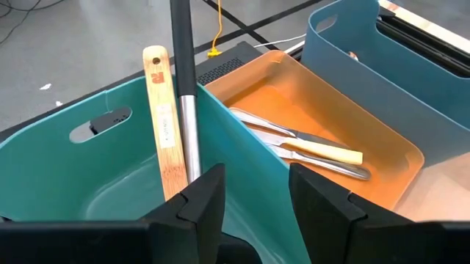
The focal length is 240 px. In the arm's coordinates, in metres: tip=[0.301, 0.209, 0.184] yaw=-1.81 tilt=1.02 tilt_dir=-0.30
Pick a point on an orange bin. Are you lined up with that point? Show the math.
Orange bin: at (294, 103)
Spot straight below the gripper: (234, 241)
Offset right in the picture ≈ 0.103 m
Offset up in the picture ≈ 0.236 m
Picture right, in the arm's axes = (cos(yaw), sin(yaw)) = (cos(-1.81), sin(-1.81)) = (-0.237, -0.972)
Picture up, in the arm's axes = (-sin(yaw), cos(yaw)) = (0.972, -0.237)
Move = offset right × picture right + offset up × picture up = 0.103 × (-0.237, -0.972) + 0.236 × (0.972, -0.237) = (0.205, -0.156) m
New position = tip + move = (0.301, 0.209) + (0.205, -0.156) = (0.506, 0.053) m
Length of the move = √(0.205² + (-0.156)²) = 0.258 m
Lined up (within 0.02 m)? 0.258 ≥ 0.02, so no
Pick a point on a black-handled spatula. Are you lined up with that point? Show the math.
Black-handled spatula: at (182, 44)
Spot straight below the gripper: (234, 241)
Offset right in the picture ≈ -0.060 m
Offset up in the picture ≈ 0.159 m
Picture right, in the arm's axes = (cos(yaw), sin(yaw)) = (cos(-1.81), sin(-1.81)) = (-0.237, -0.972)
Picture up, in the arm's axes = (-sin(yaw), cos(yaw)) = (0.972, -0.237)
Move = offset right × picture right + offset up × picture up = -0.060 × (-0.237, -0.972) + 0.159 × (0.972, -0.237) = (0.169, 0.021) m
New position = tip + move = (0.301, 0.209) + (0.169, 0.021) = (0.470, 0.230) m
Length of the move = √(0.169² + 0.021²) = 0.170 m
Lined up (within 0.02 m)? 0.170 ≥ 0.02, so no
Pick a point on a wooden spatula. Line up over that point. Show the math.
Wooden spatula: at (163, 125)
Spot straight below the gripper: (234, 241)
Offset right in the picture ≈ -0.069 m
Offset up in the picture ≈ 0.083 m
Picture right, in the arm's axes = (cos(yaw), sin(yaw)) = (cos(-1.81), sin(-1.81)) = (-0.237, -0.972)
Picture up, in the arm's axes = (-sin(yaw), cos(yaw)) = (0.972, -0.237)
Move = offset right × picture right + offset up × picture up = -0.069 × (-0.237, -0.972) + 0.083 × (0.972, -0.237) = (0.097, 0.047) m
New position = tip + move = (0.301, 0.209) + (0.097, 0.047) = (0.398, 0.256) m
Length of the move = √(0.097² + 0.047²) = 0.108 m
Lined up already (within 0.02 m)? 0.108 ≥ 0.02, so no
